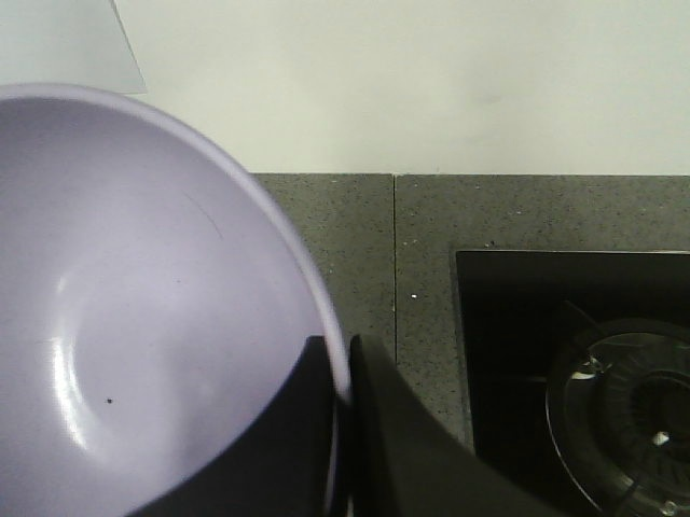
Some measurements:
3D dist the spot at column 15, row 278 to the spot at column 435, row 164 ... 46.8 cm
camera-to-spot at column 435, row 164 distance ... 57.1 cm
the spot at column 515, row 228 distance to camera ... 53.4 cm
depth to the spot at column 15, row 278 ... 15.3 cm
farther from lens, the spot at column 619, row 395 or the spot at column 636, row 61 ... the spot at column 636, row 61
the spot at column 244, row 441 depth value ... 7.5 cm
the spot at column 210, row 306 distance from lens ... 15.3 cm
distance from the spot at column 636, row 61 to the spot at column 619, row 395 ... 27.8 cm
